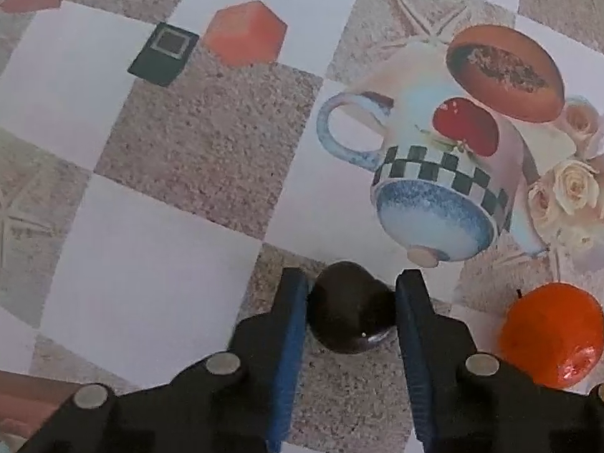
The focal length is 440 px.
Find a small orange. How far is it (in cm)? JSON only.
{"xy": [554, 335], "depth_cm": 11.5}
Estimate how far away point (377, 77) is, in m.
0.162
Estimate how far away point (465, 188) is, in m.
0.155
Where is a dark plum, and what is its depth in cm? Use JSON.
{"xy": [350, 317], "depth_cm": 11.9}
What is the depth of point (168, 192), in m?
0.142
